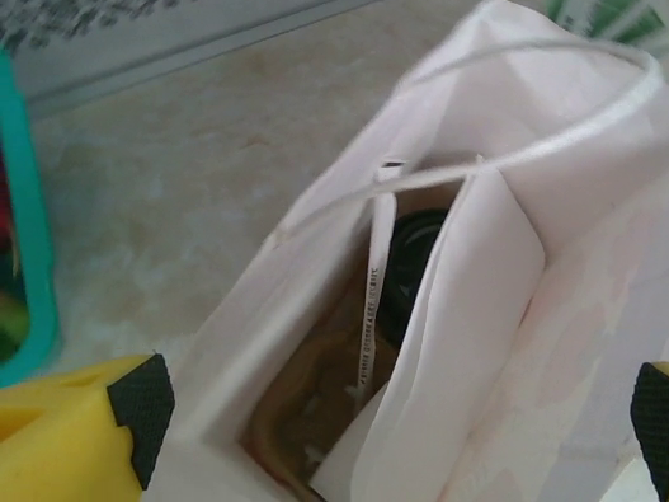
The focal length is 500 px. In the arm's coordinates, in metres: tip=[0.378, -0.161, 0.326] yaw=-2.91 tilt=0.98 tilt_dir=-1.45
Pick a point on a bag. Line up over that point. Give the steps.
Bag: pixel (533, 313)
Where the gripper would land: (330, 456)
Offset right in the picture ≈ 0.115 m
Offset up in the picture ≈ 0.077 m
Picture right, in the arm's axes = (cos(yaw), sin(yaw)) = (cos(-2.91), sin(-2.91)) = (-0.973, -0.230)
Picture up, in the arm's axes = (-sin(yaw), cos(yaw)) = (0.230, -0.973)
Move = offset right * picture right + offset up * picture up = 0.115 * (-0.973, -0.230) + 0.077 * (0.230, -0.973) = (-0.094, -0.101) m
Goal = tip + move = (0.378, -0.161) + (-0.094, -0.101) = (0.284, -0.262) m
Length of the move = sqrt((-0.094)^2 + (-0.101)^2) = 0.138 m
Already lined up (within 0.02 m)? 0.138 >= 0.02, so no
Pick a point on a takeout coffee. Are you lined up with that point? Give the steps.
Takeout coffee: pixel (413, 254)
Where the gripper would land: (330, 456)
Offset right in the picture ≈ 0.040 m
Offset up in the picture ≈ 0.112 m
Picture right, in the arm's axes = (cos(yaw), sin(yaw)) = (cos(-2.91), sin(-2.91)) = (-0.973, -0.230)
Picture up, in the arm's axes = (-sin(yaw), cos(yaw)) = (0.230, -0.973)
Move = offset right * picture right + offset up * picture up = 0.040 * (-0.973, -0.230) + 0.112 * (0.230, -0.973) = (-0.013, -0.118) m
Goal = tip + move = (0.378, -0.161) + (-0.013, -0.118) = (0.365, -0.279) m
Length of the move = sqrt((-0.013)^2 + (-0.118)^2) = 0.119 m
Lined up (within 0.02 m)? 0.119 >= 0.02, so no
